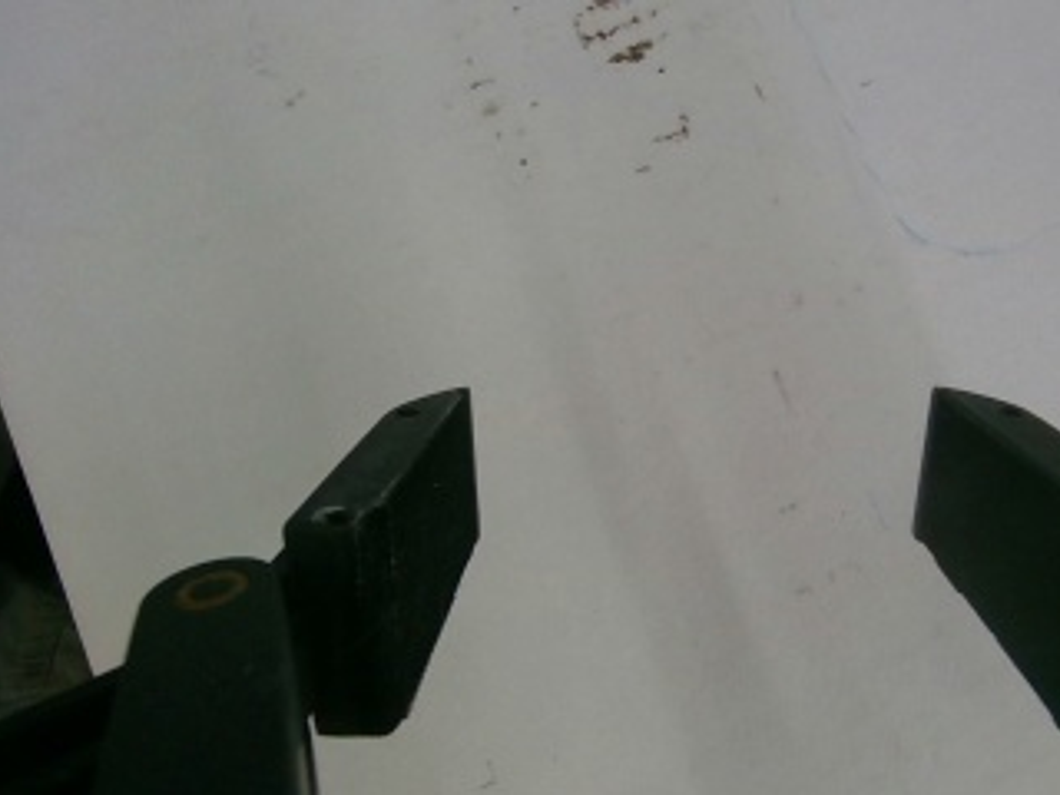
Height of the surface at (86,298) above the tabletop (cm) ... 0.0
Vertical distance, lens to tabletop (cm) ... 23.7
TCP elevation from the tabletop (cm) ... 12.5
